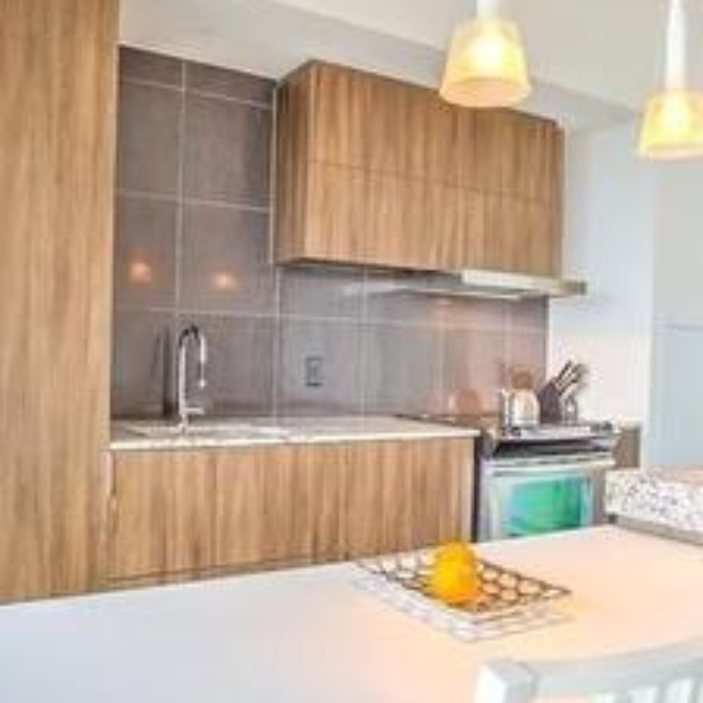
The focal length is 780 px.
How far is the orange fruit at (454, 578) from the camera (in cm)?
128.9
